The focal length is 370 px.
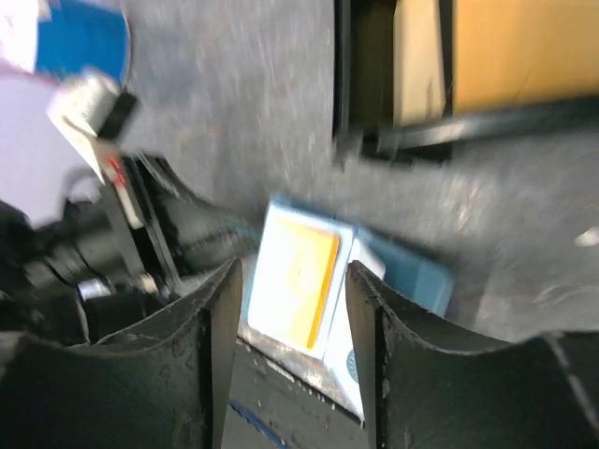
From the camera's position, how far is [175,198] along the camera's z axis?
0.878 ft

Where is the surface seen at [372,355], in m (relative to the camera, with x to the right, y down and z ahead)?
(0.020, 0.035, 0.098)

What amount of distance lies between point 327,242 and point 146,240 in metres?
0.129

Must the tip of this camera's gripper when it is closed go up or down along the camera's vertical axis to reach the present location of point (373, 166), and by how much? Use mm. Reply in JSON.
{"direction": "up", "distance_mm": 56}

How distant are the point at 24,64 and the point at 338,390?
1.572ft

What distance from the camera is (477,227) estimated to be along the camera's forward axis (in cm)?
19.6

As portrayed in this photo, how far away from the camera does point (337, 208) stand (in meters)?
0.258

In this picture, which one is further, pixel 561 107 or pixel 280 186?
pixel 280 186

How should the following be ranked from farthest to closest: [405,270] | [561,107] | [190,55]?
[190,55] > [405,270] > [561,107]

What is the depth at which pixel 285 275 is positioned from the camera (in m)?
0.264

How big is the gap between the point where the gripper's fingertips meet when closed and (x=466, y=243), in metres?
0.107

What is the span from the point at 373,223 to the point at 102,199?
18.2 cm

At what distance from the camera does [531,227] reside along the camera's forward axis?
17.9 cm

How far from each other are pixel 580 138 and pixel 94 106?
0.286m

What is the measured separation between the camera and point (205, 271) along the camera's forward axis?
10.87 inches

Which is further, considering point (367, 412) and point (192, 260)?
point (192, 260)

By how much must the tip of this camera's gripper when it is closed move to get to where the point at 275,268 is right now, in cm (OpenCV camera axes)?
(-1.4, 1.4, 11.9)

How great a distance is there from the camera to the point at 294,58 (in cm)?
28.1

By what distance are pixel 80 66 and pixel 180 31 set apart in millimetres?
146

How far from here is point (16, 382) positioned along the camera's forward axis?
3.4 centimetres

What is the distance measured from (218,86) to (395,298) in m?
0.307

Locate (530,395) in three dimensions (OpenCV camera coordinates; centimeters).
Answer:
(2.5, 1.8, 3.8)

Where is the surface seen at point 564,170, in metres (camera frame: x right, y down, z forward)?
(0.124, -0.026, 0.169)

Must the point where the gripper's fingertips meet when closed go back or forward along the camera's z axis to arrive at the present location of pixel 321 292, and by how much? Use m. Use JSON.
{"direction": "forward", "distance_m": 0.103}

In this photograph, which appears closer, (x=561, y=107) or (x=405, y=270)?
(x=561, y=107)

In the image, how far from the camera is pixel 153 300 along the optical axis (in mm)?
427

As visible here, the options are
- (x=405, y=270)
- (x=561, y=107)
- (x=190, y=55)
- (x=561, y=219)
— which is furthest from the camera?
(x=190, y=55)
